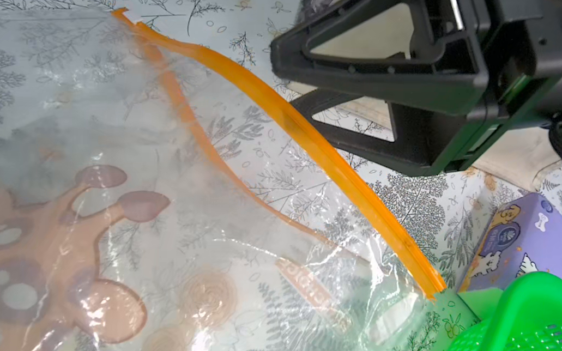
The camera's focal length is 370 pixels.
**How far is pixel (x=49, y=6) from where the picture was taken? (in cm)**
32.2 cm.

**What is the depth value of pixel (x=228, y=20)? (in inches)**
14.9 in.

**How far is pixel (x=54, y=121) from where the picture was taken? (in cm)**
29.0 cm.

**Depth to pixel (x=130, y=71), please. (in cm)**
32.4 cm.

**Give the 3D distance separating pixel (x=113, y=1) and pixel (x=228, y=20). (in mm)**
97 mm.

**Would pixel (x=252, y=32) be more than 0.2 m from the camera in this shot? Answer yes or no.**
Yes.

